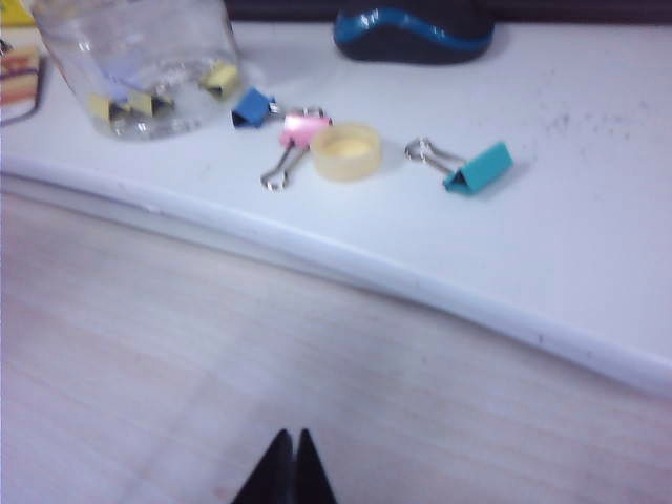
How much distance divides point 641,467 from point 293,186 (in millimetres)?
177

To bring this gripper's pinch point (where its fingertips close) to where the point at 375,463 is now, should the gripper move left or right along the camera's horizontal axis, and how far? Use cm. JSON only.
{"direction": "right", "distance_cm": 2.2}

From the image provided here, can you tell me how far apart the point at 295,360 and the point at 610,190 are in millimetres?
153

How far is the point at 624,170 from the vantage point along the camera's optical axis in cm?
19.9

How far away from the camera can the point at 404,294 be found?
187 millimetres

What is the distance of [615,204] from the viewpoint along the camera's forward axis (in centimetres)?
18.6

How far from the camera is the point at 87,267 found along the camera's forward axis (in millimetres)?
288

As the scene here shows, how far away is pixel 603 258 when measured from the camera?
16.9cm

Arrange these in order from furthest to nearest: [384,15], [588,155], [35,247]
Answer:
[35,247], [384,15], [588,155]

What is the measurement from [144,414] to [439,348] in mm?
136

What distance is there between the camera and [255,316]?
0.24m

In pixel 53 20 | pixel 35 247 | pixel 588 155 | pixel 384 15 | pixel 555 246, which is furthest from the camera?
pixel 35 247

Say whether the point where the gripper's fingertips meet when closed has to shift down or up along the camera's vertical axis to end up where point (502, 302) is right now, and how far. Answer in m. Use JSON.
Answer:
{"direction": "up", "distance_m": 0.019}

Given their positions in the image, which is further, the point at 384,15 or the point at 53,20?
the point at 384,15

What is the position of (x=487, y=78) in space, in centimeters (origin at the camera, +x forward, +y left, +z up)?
(26.7, -8.1, 9.6)

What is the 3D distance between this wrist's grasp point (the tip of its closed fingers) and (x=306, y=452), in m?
0.009

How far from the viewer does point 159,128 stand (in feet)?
0.90

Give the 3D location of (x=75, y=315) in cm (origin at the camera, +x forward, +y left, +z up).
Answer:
(26.2, 14.6, -3.5)

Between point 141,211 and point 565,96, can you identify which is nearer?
point 565,96

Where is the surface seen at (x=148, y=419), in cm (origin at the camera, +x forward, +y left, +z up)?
(21.3, 8.6, -7.5)

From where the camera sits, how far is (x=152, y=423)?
211mm

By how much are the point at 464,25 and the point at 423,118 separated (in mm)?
70

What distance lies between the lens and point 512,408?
0.19 metres

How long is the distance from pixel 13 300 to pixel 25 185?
7.8 cm

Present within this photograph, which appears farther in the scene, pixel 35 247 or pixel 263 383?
pixel 35 247

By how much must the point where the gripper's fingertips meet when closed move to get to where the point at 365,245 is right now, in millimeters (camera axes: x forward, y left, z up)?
(94, -18, 39)

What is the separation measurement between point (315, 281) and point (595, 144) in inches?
5.82
